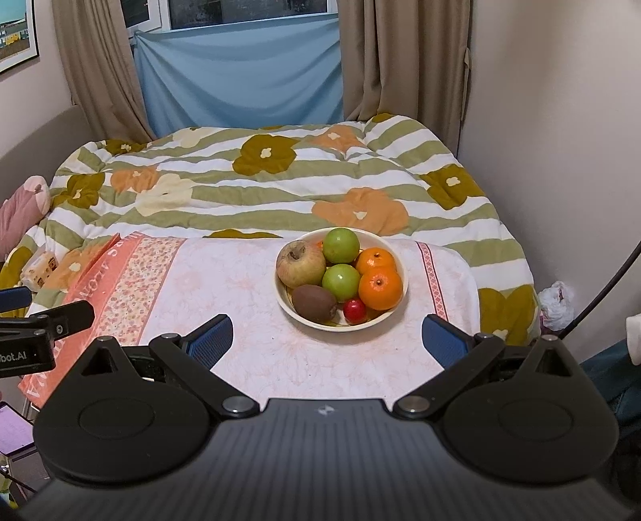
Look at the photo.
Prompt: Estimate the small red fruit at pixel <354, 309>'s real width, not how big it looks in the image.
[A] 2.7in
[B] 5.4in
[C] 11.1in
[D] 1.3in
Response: D

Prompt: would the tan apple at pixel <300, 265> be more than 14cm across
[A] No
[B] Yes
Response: A

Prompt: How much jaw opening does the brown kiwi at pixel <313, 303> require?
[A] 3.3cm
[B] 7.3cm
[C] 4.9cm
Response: C

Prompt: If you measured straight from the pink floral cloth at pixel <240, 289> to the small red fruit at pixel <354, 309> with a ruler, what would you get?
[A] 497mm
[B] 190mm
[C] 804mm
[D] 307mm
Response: B

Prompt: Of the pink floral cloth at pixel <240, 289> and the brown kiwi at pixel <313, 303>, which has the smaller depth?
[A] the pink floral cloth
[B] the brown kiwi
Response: B

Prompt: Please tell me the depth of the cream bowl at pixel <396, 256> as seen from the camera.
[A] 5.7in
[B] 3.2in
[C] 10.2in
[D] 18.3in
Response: D

